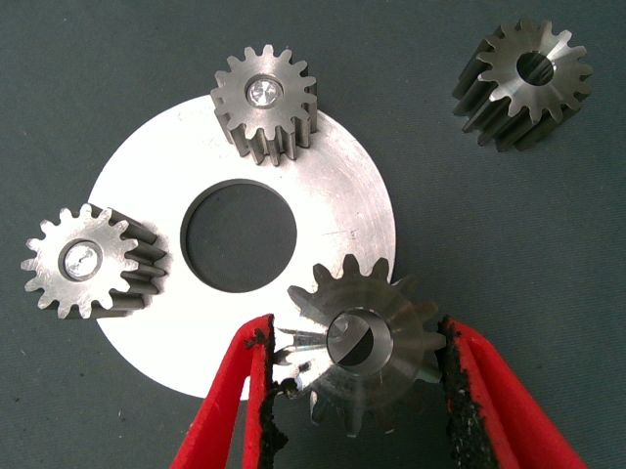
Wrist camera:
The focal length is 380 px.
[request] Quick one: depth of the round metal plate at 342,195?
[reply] The depth is 0.172 meters.
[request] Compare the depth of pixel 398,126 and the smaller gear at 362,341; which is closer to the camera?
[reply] The smaller gear at 362,341, I think.
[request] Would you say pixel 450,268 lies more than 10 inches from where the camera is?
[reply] no
